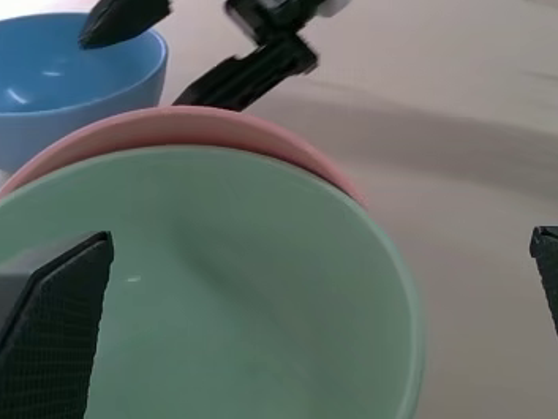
Input: Range to the spot at [290, 10]?
Output: 27.0 cm
Input: Of the spot at [18, 364] and the spot at [244, 288], which is a longer way from the camera?
Output: The spot at [244, 288]
Input: Distance of the spot at [549, 122] relative to the spot at [541, 125]?
Output: 0.8 cm
Input: 10 cm — is the spot at [7, 244] closer than that to the camera?
Output: No
